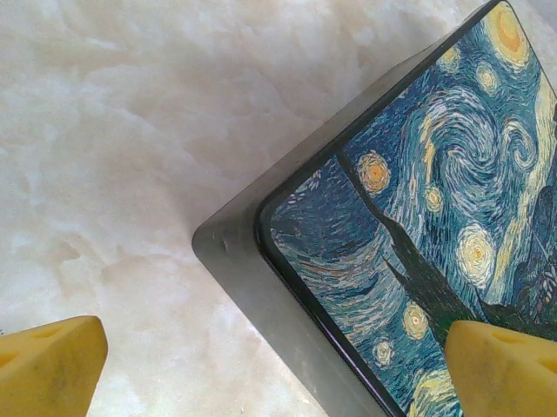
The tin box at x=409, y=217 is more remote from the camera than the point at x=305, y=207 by 25 mm.
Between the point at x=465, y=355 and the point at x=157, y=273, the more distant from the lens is the point at x=157, y=273.
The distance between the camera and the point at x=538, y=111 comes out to 216 mm.
